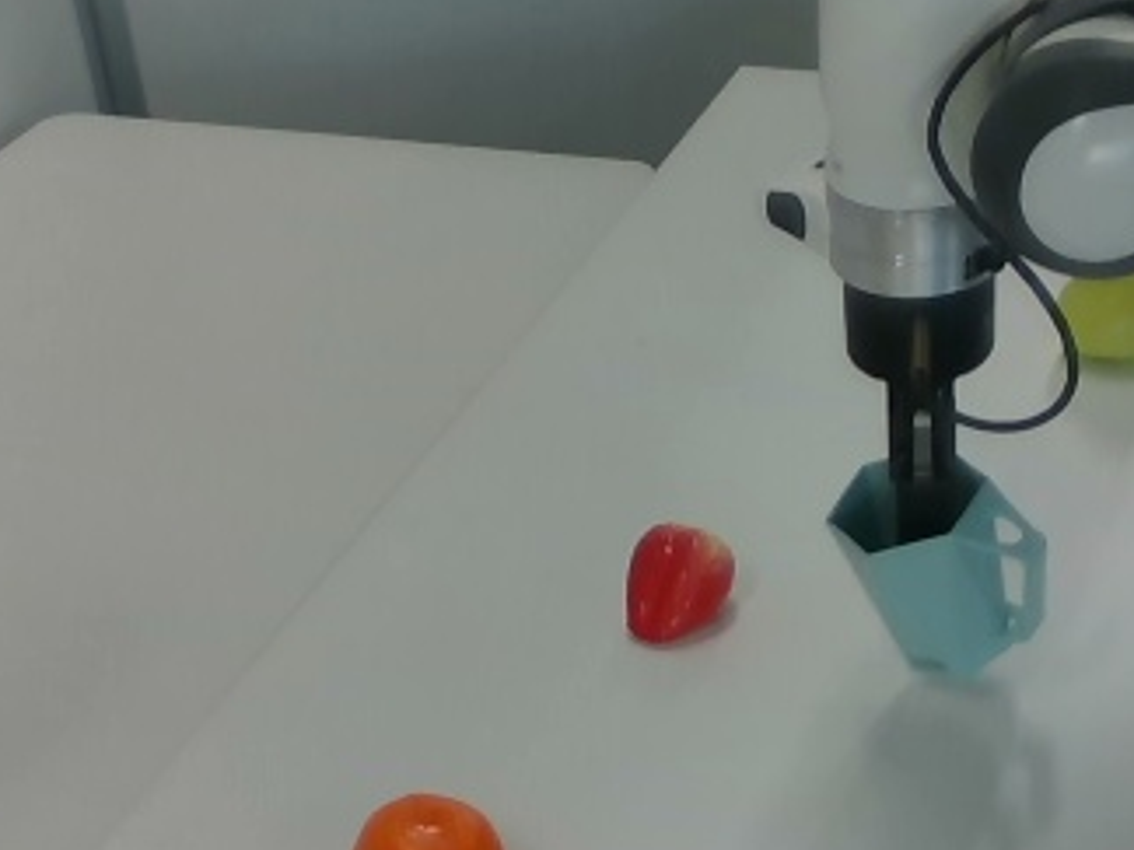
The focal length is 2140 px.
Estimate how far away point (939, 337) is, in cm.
102.6
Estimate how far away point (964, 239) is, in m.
0.987
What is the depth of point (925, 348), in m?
1.029
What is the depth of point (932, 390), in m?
1.044
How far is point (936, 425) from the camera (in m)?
1.052
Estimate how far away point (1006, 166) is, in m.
0.870
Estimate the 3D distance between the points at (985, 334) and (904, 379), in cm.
4.4
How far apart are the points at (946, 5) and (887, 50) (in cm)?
3.2
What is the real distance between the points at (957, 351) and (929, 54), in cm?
16.0
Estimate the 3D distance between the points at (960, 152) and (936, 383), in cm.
12.4
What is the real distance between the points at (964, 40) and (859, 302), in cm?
14.8
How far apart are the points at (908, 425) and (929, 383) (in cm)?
2.5
